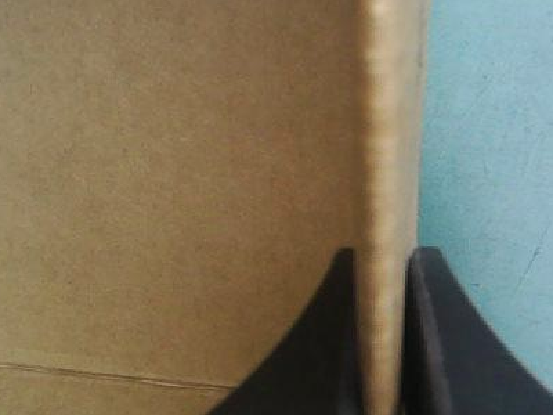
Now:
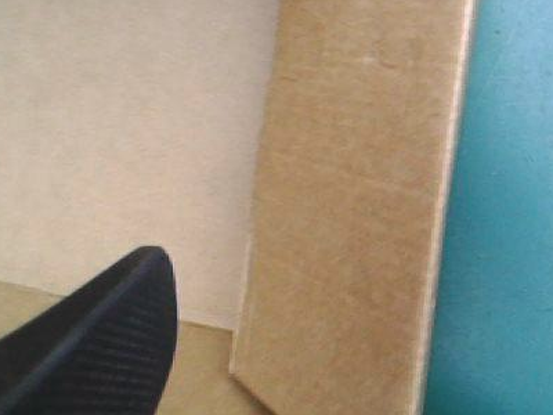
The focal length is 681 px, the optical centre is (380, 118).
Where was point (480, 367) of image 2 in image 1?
hidden
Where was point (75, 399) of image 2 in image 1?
on the gripper
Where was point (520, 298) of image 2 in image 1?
[458, 271]
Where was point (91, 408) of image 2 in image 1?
on the gripper
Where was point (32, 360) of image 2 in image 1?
on the gripper
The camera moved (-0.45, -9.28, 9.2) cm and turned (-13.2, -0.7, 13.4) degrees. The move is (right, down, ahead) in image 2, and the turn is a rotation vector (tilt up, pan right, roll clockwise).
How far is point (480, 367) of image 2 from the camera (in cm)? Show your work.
Same point in image 1: hidden, so can't triangulate
Depth ≈ 29.5 cm
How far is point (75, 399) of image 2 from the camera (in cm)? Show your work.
Same point in image 1: it moves with the camera, so can't triangulate
Depth ≈ 8.6 cm
